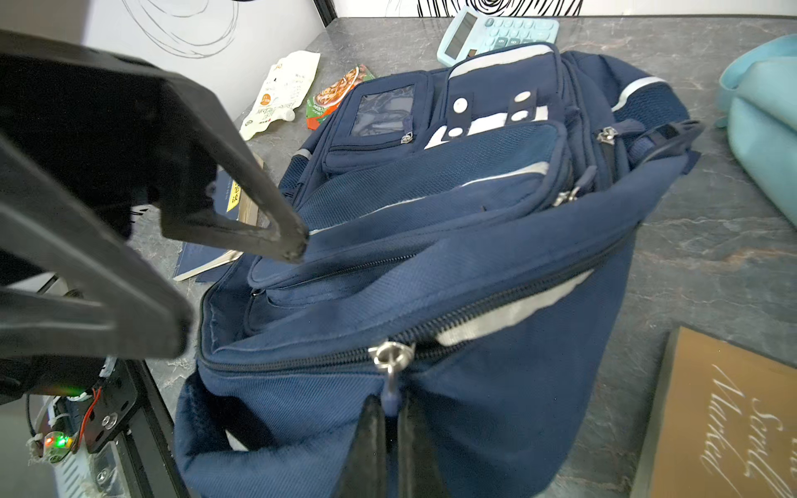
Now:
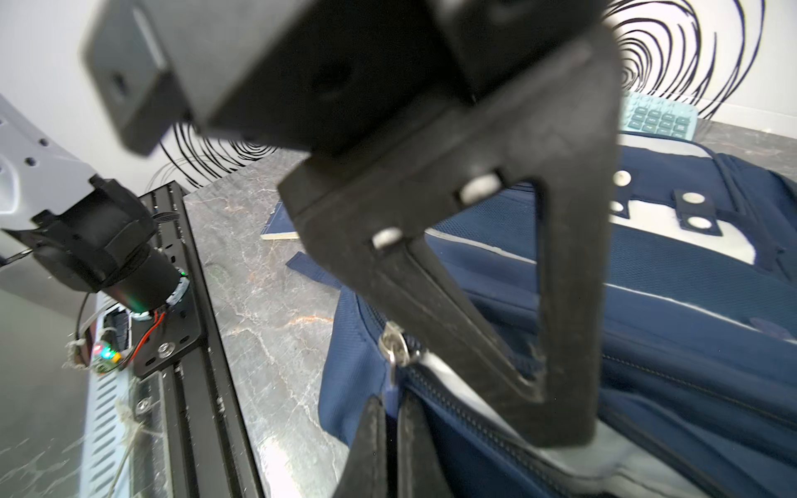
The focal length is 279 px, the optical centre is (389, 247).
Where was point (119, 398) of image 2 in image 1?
[81, 477]
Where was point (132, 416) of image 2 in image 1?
[96, 488]
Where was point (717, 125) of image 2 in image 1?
[579, 23]
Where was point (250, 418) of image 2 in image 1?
hidden
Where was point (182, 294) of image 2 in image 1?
[114, 363]
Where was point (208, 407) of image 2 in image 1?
[159, 457]
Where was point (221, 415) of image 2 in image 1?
[173, 459]
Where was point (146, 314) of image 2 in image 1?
[84, 394]
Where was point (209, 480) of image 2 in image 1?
out of view
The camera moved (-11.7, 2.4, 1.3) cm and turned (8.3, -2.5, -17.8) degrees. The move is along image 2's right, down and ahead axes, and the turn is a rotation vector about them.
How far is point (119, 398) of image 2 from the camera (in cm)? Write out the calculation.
Same point in image 1: (81, 477)
Lens distortion: small, but non-square pixels can throw off triangulation
Estimated depth ≈ 28.0 cm
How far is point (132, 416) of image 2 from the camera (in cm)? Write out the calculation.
Same point in image 1: (96, 488)
Lens distortion: small, but non-square pixels can throw off triangulation
Estimated depth ≈ 26.6 cm
